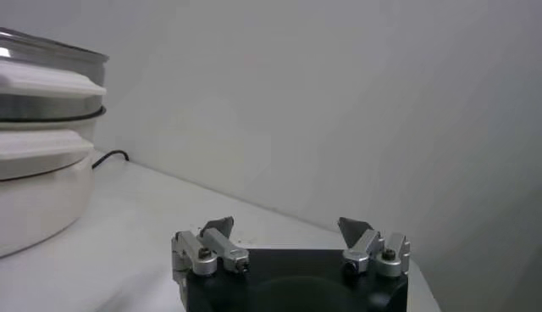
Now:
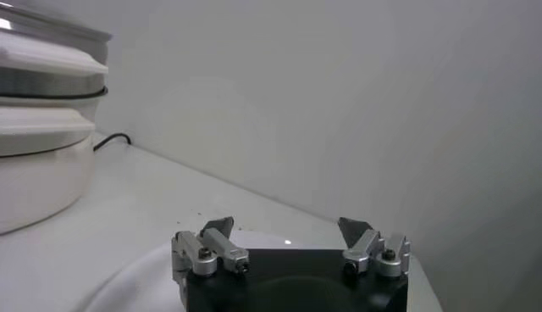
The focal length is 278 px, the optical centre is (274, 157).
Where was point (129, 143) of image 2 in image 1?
[127, 160]
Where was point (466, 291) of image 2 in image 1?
[469, 294]
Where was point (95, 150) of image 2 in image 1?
[93, 168]
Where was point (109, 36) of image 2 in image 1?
[106, 58]
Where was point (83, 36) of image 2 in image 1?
[80, 59]
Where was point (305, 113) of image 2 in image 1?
[300, 123]
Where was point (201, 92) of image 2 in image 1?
[197, 107]
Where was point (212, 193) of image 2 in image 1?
[211, 207]
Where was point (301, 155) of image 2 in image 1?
[298, 165]
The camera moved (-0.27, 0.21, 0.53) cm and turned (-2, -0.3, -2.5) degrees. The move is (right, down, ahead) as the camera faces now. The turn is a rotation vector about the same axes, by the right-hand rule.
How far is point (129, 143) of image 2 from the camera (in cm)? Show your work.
Match in image 1: (127, 160)
Lens distortion: small
Corrected for the turn = (127, 160) rotated by (2, 0.3, 2.5) degrees = (129, 144)
Disparity in y = 144 - 143 = 1 px, too small to triangulate
Estimated depth ≈ 61.7 cm
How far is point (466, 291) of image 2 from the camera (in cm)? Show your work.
Match in image 1: (469, 294)
Lens distortion: small
Corrected for the turn = (469, 294) rotated by (2, 0.3, 2.5) degrees = (462, 291)
Disparity in x = 462 - 466 = -4 px, too small to triangulate
Estimated depth ≈ 50.9 cm
